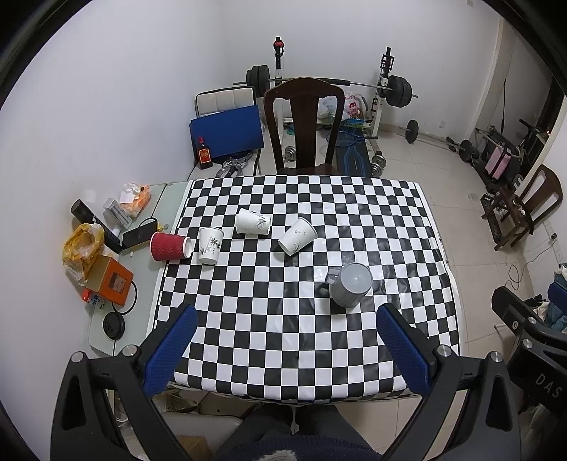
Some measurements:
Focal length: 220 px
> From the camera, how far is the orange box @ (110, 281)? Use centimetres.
The depth is 44 centimetres.
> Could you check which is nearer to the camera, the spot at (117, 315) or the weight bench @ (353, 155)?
The closer one is the spot at (117, 315).
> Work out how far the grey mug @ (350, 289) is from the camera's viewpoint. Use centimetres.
The grey mug @ (350, 289) sits about 41 centimetres away.
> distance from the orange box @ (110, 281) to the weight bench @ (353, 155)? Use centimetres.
175 centimetres or so.
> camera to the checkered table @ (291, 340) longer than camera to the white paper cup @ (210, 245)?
no
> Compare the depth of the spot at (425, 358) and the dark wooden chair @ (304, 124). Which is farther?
The dark wooden chair @ (304, 124), I'd say.
